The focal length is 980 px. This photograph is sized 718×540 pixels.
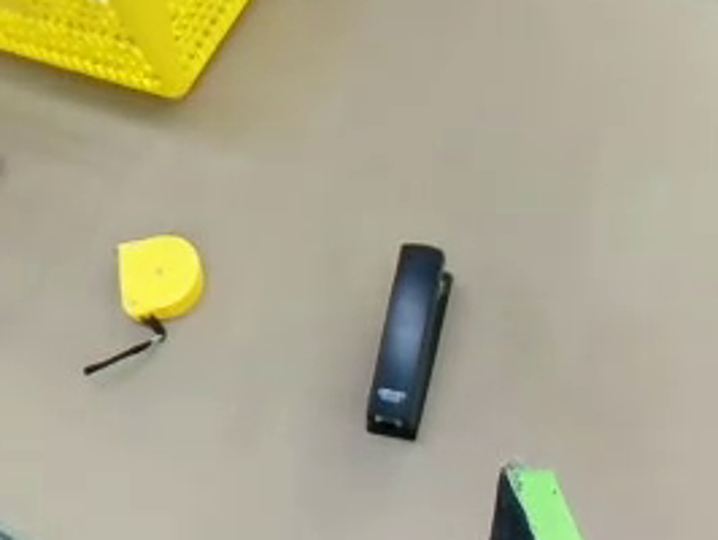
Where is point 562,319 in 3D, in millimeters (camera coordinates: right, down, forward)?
(135, 34, 641)

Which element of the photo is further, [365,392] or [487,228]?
[487,228]

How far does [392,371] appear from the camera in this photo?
592mm

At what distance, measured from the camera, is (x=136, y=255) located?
2.220 ft

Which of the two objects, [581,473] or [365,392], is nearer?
[581,473]

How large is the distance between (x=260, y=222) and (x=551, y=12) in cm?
29.5

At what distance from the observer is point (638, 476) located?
58.5 centimetres

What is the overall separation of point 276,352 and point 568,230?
0.709 feet

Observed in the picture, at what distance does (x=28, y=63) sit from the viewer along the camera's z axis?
81.5cm

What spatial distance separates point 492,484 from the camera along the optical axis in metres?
0.594

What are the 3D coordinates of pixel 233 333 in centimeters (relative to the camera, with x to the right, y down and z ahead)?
(-8.5, 4.4, 66.5)

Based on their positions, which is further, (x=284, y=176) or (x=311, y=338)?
(x=284, y=176)

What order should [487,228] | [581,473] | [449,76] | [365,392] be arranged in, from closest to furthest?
[581,473] < [365,392] < [487,228] < [449,76]

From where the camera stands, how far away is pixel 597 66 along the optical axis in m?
0.737

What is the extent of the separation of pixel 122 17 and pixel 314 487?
1.121ft

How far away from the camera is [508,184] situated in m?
0.696

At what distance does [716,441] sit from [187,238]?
1.290 ft

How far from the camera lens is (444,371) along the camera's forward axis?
0.634 meters

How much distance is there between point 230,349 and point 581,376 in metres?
0.233

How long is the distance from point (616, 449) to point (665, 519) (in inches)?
2.15

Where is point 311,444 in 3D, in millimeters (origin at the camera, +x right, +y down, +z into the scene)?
(-29, 111, 620)

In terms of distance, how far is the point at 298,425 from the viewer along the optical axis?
62.8 centimetres

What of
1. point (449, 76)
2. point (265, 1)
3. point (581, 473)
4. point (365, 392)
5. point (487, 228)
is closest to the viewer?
point (581, 473)
